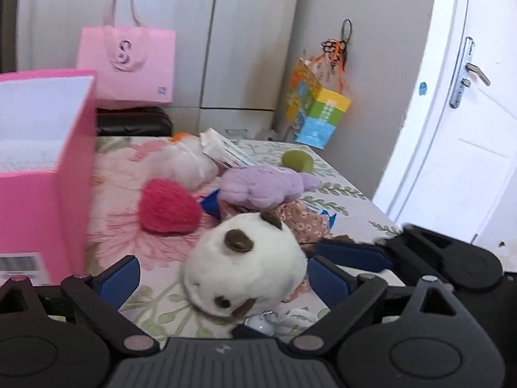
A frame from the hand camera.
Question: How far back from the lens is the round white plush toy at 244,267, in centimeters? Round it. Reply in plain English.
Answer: In camera coordinates, the round white plush toy at 244,267 has a depth of 17 centimeters.

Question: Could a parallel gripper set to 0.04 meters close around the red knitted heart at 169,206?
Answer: No

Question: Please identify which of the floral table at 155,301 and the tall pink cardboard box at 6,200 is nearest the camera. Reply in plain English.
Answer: Of the tall pink cardboard box at 6,200 and the floral table at 155,301, the one nearer the lens is the tall pink cardboard box.

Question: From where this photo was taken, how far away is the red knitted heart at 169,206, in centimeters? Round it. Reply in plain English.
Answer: From where the picture was taken, the red knitted heart at 169,206 is about 25 centimeters away.

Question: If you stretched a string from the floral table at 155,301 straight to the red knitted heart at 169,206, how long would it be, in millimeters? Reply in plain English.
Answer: Straight-line distance, the floral table at 155,301 to the red knitted heart at 169,206: 86 millimeters.

